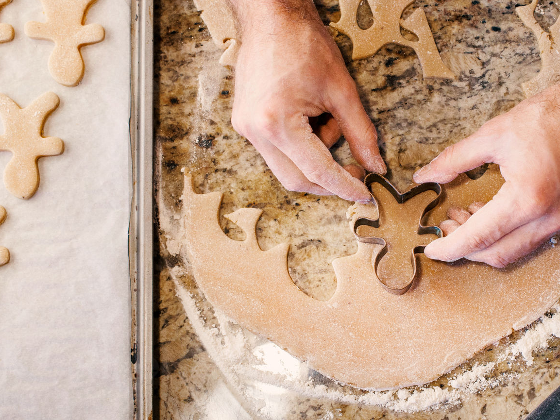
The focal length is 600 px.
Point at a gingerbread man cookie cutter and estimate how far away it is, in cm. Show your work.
Position in the image: (398, 230)
Opposite edges: (393, 292), (399, 191)
Apparent size = sqrt((399 - 393)^2 + (292 - 191)^2) = 101 px
Real size: about 7.5 cm
Distance = focal length * real size / apparent size = 600 * 7.5 / 101 = 44.6 cm
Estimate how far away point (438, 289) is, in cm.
44.5
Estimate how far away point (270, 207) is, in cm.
46.6
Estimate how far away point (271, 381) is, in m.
0.439
